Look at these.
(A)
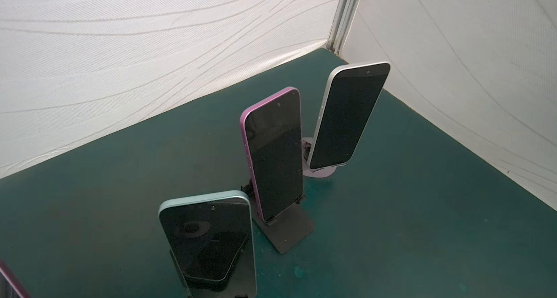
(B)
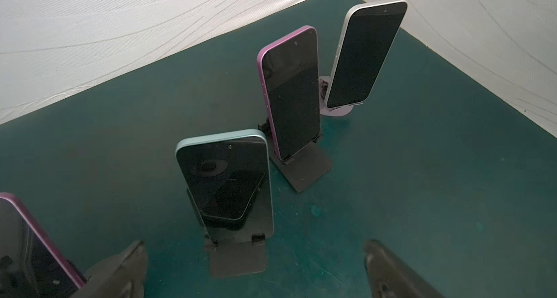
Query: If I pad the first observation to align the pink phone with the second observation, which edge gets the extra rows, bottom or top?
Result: bottom
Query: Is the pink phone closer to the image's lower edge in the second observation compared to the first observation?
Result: no
